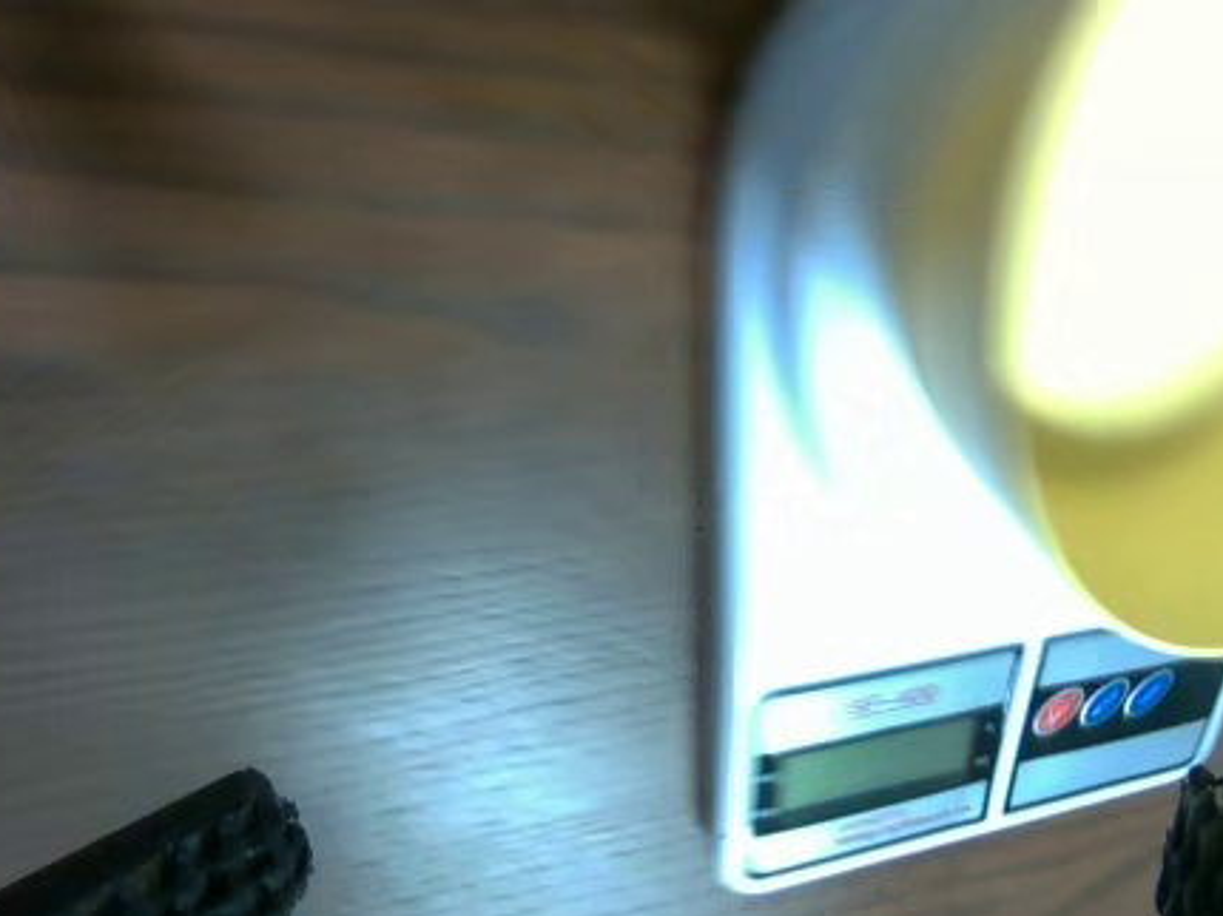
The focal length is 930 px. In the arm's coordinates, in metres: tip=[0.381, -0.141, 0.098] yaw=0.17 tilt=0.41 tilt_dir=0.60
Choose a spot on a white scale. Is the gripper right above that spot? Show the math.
White scale: at (940, 712)
Going straight down, the gripper lands at: (548, 537)
Offset right in the picture ≈ 0.085 m
Offset up in the picture ≈ -0.046 m
Picture right, in the arm's axes = (cos(yaw), sin(yaw)) = (cos(0.17), sin(0.17)) = (0.986, 0.169)
Picture up, in the arm's axes = (-sin(yaw), cos(yaw)) = (-0.169, 0.986)
Move = offset right · picture right + offset up · picture up = 0.085 · (0.986, 0.169) + (-0.046) · (-0.169, 0.986) = (0.092, -0.031) m
New position = tip + move = (0.381, -0.141) + (0.092, -0.031) = (0.473, -0.172) m
Length of the move = √(0.092² + (-0.031)²) = 0.097 m
Lined up (within 0.02 m)? 0.097 ≥ 0.02, so no
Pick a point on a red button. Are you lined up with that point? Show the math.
Red button: at (1059, 709)
Going straight down, the gripper lands at: (548, 537)
Offset right in the picture ≈ 0.122 m
Offset up in the picture ≈ -0.053 m
Picture right, in the arm's axes = (cos(yaw), sin(yaw)) = (cos(0.17), sin(0.17)) = (0.986, 0.169)
Picture up, in the arm's axes = (-sin(yaw), cos(yaw)) = (-0.169, 0.986)
Move = offset right · picture right + offset up · picture up = 0.122 · (0.986, 0.169) + (-0.053) · (-0.169, 0.986) = (0.129, -0.032) m
New position = tip + move = (0.381, -0.141) + (0.129, -0.032) = (0.510, -0.173) m
Length of the move = √(0.129² + (-0.032)²) = 0.133 m
Lined up (within 0.02 m)? 0.133 ≥ 0.02, so no
